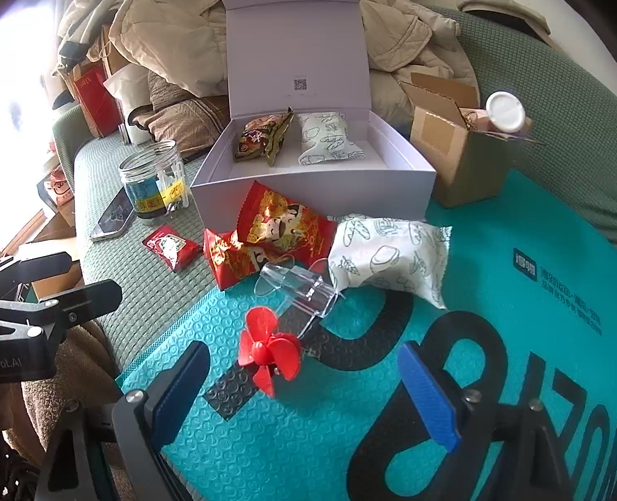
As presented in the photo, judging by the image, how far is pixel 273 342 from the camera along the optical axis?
127mm

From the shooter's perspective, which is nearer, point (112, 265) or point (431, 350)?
point (431, 350)

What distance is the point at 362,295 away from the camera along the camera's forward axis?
19.1 cm

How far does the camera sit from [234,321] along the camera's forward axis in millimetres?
174

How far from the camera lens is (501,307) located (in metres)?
0.17

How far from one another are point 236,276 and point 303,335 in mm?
68

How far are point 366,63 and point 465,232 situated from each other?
12.03 inches

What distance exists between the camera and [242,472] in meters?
0.10

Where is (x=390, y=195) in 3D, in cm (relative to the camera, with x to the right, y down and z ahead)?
(7.5, -5.1, 22.0)

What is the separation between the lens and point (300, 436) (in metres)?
0.12

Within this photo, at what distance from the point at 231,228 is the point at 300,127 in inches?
8.22

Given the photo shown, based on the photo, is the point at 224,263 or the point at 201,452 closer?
the point at 201,452

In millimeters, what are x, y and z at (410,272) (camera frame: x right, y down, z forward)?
(69, 14, 160)

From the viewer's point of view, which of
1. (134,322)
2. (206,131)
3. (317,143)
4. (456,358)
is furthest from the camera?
(206,131)

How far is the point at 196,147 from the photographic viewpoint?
0.38m

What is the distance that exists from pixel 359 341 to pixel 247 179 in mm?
152

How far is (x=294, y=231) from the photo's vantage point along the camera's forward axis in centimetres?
19.3

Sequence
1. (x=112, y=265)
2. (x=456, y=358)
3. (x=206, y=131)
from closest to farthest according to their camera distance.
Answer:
(x=456, y=358) → (x=112, y=265) → (x=206, y=131)

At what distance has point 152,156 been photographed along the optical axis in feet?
0.87

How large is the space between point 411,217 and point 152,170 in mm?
273

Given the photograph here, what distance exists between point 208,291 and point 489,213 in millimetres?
337

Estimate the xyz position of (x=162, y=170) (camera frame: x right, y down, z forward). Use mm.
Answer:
(-156, -90, 231)

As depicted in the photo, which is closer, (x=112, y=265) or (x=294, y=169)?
(x=112, y=265)
